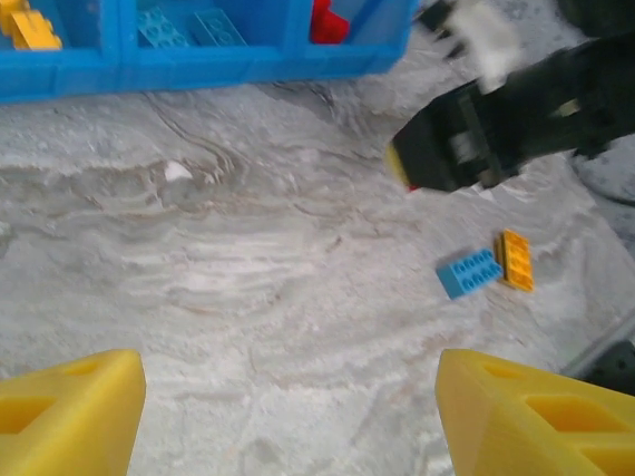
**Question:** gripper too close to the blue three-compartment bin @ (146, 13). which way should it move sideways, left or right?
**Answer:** right

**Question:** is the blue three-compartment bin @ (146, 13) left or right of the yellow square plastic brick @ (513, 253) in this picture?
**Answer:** left

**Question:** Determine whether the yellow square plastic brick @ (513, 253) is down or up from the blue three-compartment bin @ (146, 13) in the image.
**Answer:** down

